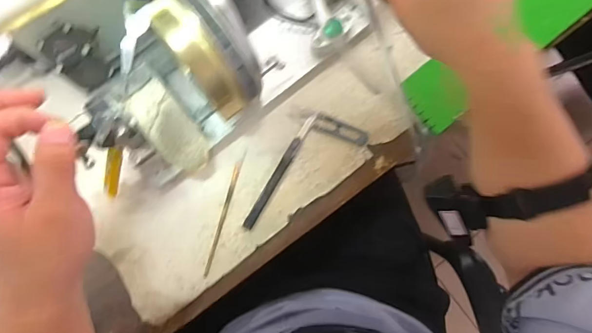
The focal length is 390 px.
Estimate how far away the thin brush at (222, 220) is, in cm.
46.7
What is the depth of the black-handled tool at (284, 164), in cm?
47.6
